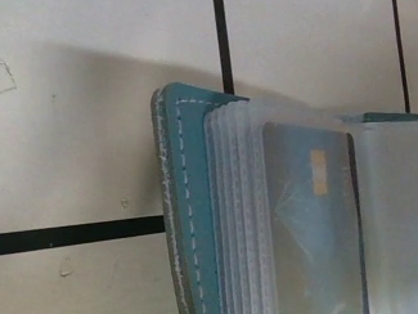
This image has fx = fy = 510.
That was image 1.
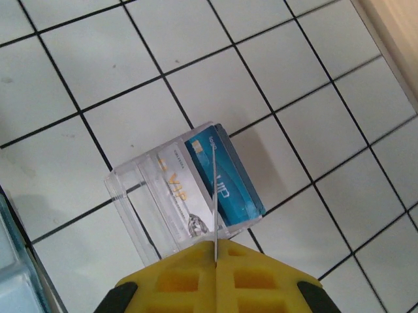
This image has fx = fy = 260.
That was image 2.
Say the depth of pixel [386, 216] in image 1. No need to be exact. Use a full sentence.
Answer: Looking through the camera, pixel [386, 216] in image 1 is about 15 cm away.
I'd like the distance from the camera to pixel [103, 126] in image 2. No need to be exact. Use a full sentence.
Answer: The camera's distance to pixel [103, 126] in image 2 comes out to 28 cm.
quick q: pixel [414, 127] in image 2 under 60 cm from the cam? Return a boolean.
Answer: true
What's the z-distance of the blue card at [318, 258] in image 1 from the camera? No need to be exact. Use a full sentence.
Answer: The blue card at [318, 258] in image 1 lies at roughly 12 cm from the camera.
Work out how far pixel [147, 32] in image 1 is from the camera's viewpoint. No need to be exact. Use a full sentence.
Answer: The range from the camera to pixel [147, 32] in image 1 is 12 cm.
